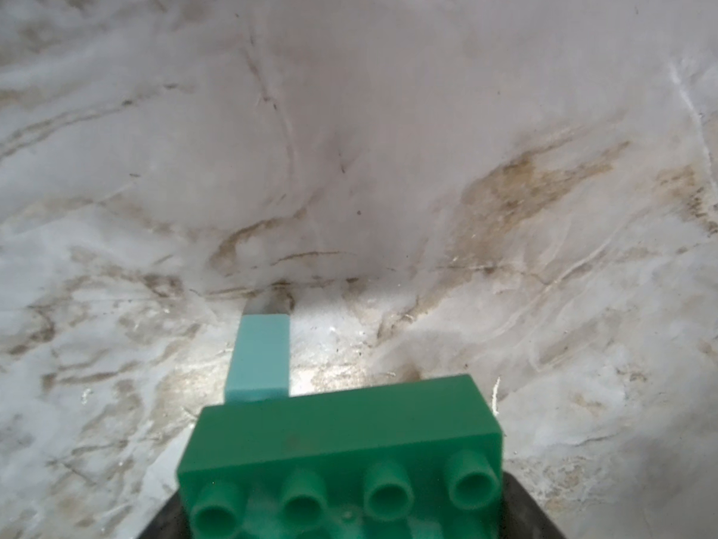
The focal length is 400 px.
3D dist the spot at (616, 462) to the spot at (358, 9) ... 19 cm
3D dist the spot at (252, 492) to the spot at (667, 95) ... 16 cm
3D dist the spot at (540, 289) to the spot at (386, 3) ... 10 cm
the spot at (386, 3) distance to camera ... 11 cm
closest between the spot at (616, 462) and the spot at (252, 492) ... the spot at (252, 492)
